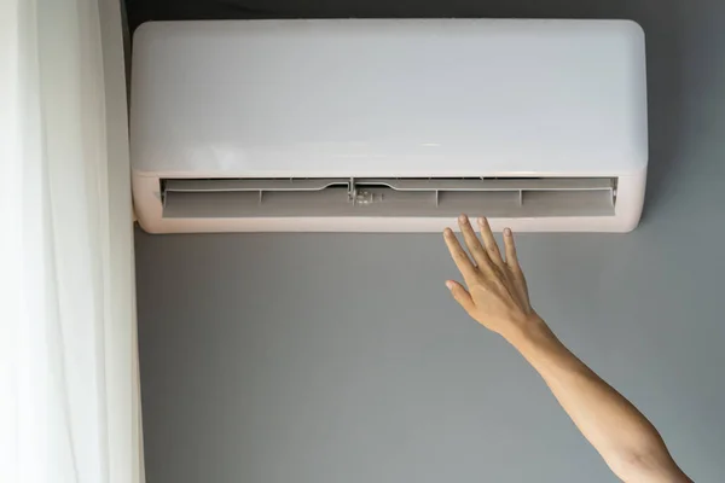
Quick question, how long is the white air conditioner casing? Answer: 0.8 m.
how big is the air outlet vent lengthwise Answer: 0.7 m.
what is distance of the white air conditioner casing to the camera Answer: 2.2 m.
